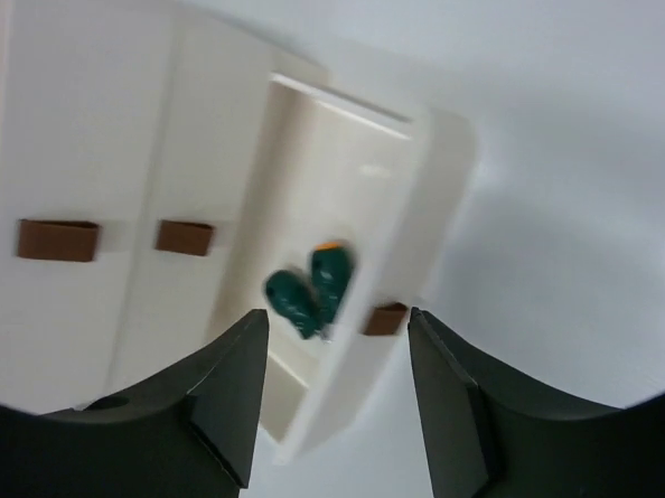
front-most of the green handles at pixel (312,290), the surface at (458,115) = The surface at (458,115)
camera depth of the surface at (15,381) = 248 mm
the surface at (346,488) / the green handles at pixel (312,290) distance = 171 mm
